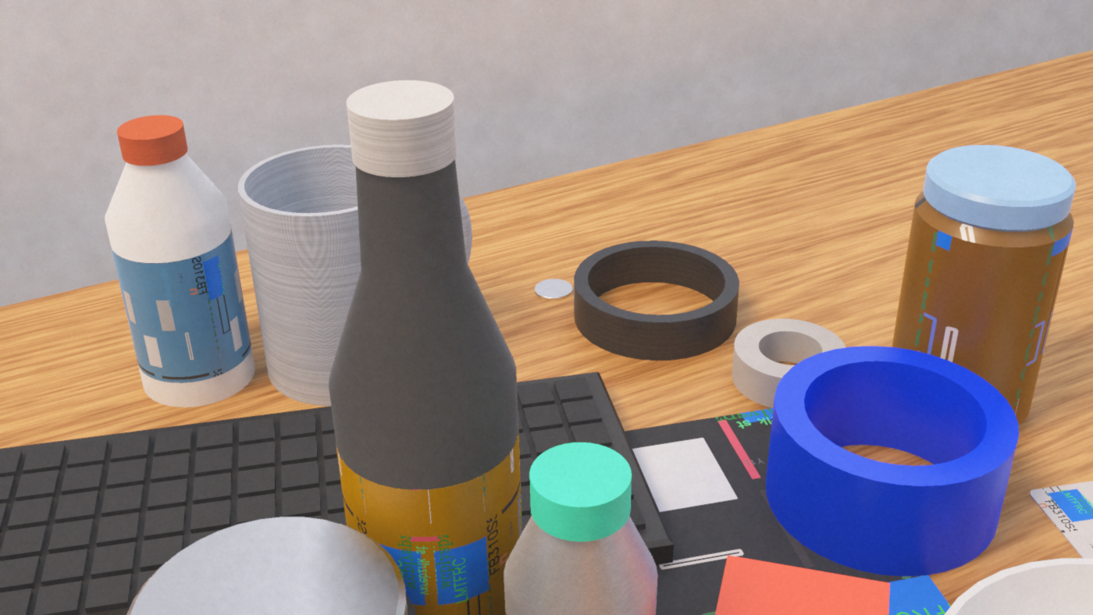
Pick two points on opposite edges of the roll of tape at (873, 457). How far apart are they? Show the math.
Physical span ≈ 9.7 cm
Edge pixels: (770, 433), (1005, 488)
Apparent span = √((1005 - 770)² + (488 - 433)²) = 241 px
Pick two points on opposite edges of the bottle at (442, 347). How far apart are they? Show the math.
Physical span ≈ 5.2 cm
Edge pixels: (336, 352), (507, 345)
Apparent span = √((507 - 336)² + (352 - 345)²) = 171 px
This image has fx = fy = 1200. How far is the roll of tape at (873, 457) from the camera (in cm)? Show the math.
Distance = focal length × physical span / apparent span = 1200 × 9.7 / 241 = 48.3 cm
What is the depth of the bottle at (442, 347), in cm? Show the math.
Distance = focal length × physical span / apparent span = 1200 × 5.2 / 171 = 36.5 cm
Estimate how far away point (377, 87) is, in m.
0.345
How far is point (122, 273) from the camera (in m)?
0.578
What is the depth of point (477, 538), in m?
0.387
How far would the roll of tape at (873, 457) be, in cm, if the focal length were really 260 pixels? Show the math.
Distance = focal length × physical span / apparent span = 260 × 9.7 / 241 = 10.5 cm
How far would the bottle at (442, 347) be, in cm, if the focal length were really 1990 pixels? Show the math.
Distance = focal length × physical span / apparent span = 1990 × 5.2 / 171 = 60.5 cm
